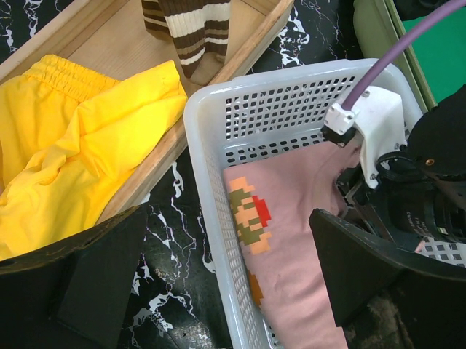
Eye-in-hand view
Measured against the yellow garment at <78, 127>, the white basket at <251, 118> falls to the right in the image.
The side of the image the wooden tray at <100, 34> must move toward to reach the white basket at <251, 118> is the right.
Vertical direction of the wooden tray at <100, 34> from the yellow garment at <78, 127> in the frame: up
